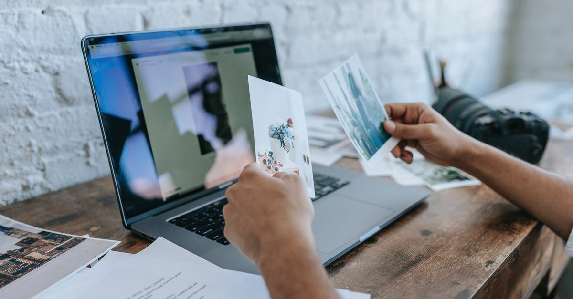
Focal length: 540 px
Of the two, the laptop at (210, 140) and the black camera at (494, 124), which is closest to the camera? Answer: the laptop
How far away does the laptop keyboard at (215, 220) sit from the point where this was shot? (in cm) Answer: 60.6 centimeters
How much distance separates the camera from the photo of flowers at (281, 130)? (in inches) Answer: 21.4 inches
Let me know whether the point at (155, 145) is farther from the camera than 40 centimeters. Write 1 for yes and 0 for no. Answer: 1
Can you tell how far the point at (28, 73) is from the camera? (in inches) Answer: 26.7 inches
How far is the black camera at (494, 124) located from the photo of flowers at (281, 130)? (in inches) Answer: 15.5 inches
